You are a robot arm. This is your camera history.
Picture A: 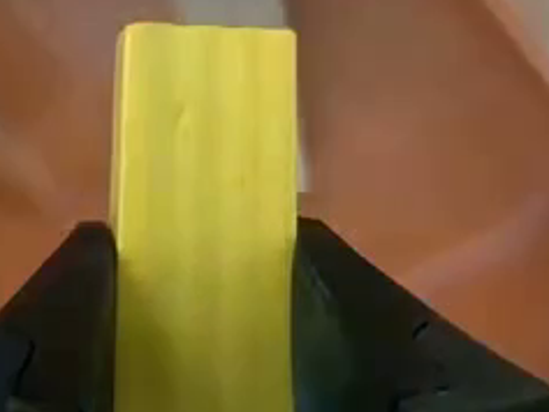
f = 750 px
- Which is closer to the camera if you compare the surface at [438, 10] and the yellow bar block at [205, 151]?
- The yellow bar block at [205, 151] is closer to the camera.
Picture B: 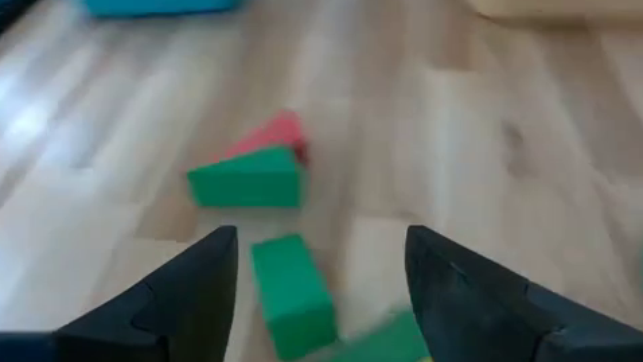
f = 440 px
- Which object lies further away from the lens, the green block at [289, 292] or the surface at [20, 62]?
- The surface at [20, 62], by depth.
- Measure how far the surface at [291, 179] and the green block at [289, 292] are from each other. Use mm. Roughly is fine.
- 65 mm or so.
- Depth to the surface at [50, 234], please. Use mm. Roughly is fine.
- I'd estimate 247 mm.
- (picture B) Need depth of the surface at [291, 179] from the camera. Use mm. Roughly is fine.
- I'd estimate 240 mm.
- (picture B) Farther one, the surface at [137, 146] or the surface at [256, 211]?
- The surface at [137, 146] is more distant.
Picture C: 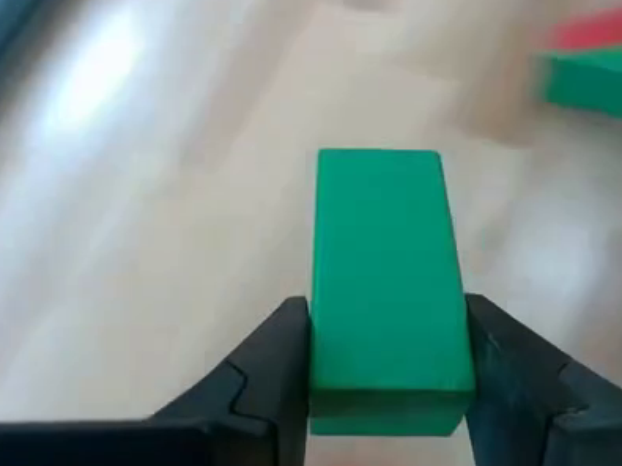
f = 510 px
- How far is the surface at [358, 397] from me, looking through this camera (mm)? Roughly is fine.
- Maybe 86 mm.
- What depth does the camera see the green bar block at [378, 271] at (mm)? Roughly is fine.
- I'd estimate 98 mm.
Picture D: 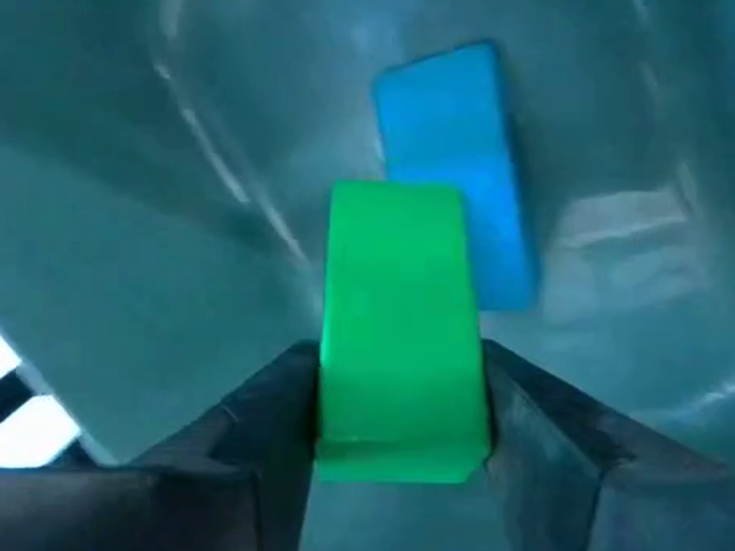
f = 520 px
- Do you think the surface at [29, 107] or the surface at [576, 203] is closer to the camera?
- Looks like the surface at [29, 107].
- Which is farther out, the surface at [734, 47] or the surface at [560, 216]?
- The surface at [560, 216], I'd say.
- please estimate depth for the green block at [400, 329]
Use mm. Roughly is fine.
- Close to 96 mm.
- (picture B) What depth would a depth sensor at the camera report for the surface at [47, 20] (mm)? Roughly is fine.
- That's 421 mm.
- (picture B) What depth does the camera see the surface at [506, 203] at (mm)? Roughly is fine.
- The camera is 252 mm from the surface at [506, 203].
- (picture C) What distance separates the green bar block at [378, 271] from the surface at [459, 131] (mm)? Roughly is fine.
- roughly 153 mm
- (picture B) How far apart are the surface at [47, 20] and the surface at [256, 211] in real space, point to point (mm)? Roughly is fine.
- That's roughly 347 mm.
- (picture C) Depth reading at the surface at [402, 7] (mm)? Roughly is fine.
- About 256 mm.
